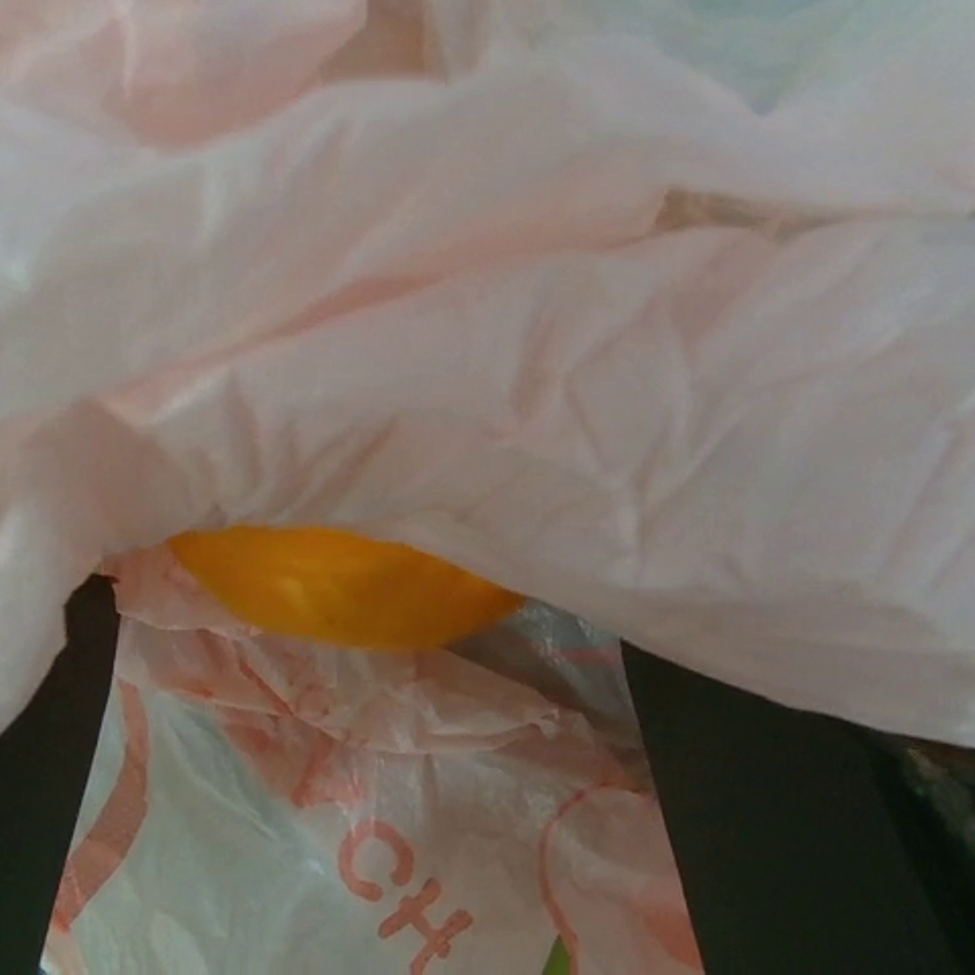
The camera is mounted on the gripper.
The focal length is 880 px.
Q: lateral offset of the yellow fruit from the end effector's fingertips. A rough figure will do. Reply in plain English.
Roughly 6mm to the left for the yellow fruit.

